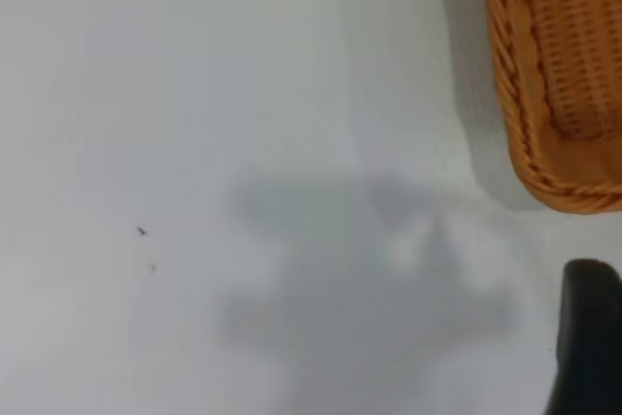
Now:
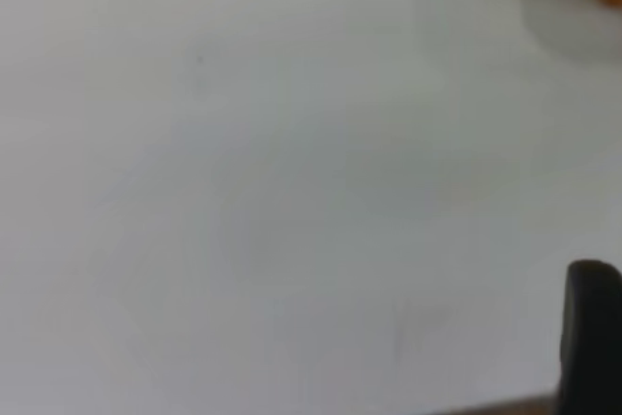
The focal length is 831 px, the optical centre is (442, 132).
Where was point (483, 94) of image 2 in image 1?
[438, 260]
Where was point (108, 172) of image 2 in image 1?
[74, 384]
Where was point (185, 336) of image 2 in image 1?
out of view
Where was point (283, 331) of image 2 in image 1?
out of view
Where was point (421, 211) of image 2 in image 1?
[389, 392]
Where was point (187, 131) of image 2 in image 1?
[145, 331]
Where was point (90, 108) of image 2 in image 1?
[39, 315]
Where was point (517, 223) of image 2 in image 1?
[480, 394]
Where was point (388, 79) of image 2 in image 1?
[342, 252]
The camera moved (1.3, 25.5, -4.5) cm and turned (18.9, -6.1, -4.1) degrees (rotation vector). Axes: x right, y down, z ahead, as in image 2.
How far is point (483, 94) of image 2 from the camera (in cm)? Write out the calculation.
In image 1: (438, 260)
Lens distortion: small
Corrected for the turn = (438, 260) rotated by (-18.9, 6.1, 4.1) degrees = (511, 572)
Parallax in y = 572 - 94 = 478 px
Pixels from centre = 572 - 132 = 440 px
Depth = (focal length · move down - pixels from centre · move ahead) / parallax = (831 · 25.5 - 440 · (-4.5)) / 478 = (21190.5 - (-1980)) / 478 = 23170.5 / 478 = 48.5 cm
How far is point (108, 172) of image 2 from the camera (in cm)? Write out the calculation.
In image 1: (74, 384)
Lens distortion: small
Corrected for the turn = (74, 384) rotated by (-18.9, 6.1, 4.1) degrees = (96, 679)
Parallax in y = 679 - 172 = 507 px
Pixels from centre = 679 - 132 = 547 px
Depth = (focal length · move down - pixels from centre · move ahead) / parallax = (831 · 25.5 - 547 · (-4.5)) / 507 = (21190.5 - (-2461.5)) / 507 = 23652 / 507 = 46.7 cm
